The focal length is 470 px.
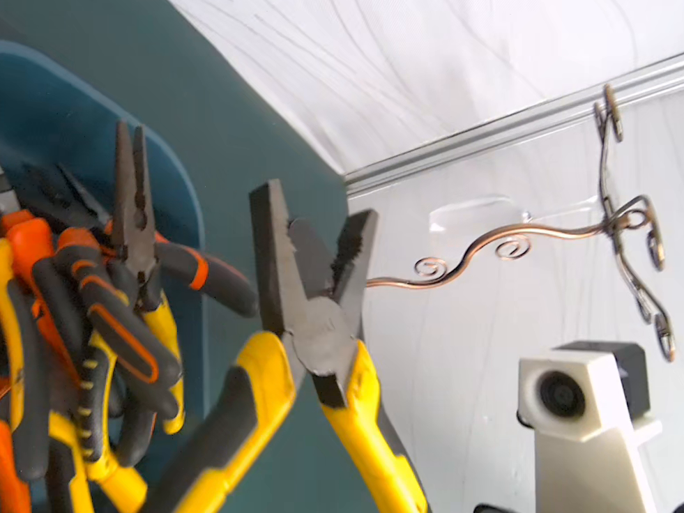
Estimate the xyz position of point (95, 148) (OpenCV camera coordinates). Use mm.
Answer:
(-146, -60, 263)

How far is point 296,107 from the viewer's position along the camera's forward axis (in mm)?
646

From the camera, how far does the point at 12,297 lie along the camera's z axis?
18.0 cm

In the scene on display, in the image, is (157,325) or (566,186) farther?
(566,186)

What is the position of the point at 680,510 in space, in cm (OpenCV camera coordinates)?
(14.3, 10.4, 22.0)

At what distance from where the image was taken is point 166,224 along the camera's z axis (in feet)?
0.972

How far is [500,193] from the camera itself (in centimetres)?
75.5

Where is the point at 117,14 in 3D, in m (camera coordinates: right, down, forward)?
(-0.180, -0.179, 0.365)

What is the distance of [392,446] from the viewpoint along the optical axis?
5.29 inches

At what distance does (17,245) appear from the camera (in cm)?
19.9

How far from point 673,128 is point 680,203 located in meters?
0.095

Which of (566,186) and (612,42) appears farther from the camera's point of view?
(566,186)

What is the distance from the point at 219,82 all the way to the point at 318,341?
1.400ft

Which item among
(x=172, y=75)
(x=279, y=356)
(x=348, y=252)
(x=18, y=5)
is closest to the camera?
(x=279, y=356)

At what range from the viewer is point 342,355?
5.32 inches

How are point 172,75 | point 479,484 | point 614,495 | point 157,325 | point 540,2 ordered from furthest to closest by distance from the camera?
point 479,484 > point 540,2 > point 172,75 > point 157,325 > point 614,495

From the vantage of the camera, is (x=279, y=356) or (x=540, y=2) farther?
(x=540, y=2)

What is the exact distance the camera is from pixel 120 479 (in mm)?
203

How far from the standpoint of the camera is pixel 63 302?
0.203 m

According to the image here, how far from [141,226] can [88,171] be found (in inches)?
3.16

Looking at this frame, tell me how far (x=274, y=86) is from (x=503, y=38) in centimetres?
27.0

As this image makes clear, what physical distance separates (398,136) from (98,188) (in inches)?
21.18

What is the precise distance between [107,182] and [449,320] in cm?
56.8
